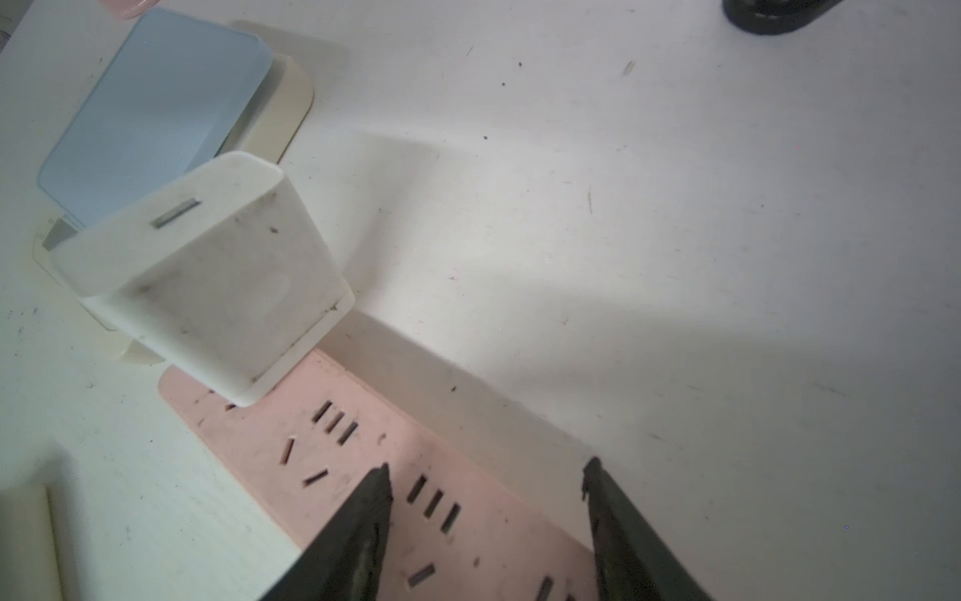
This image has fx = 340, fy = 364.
fingertip aim correction toward the pink plastic power strip seen at (365,448) (centimetres; use signs: + is right and up): (-3.7, 0.3)
the pink plastic power strip seen at (365,448) forward distance from tips along the tool axis (centimetres): 1.1
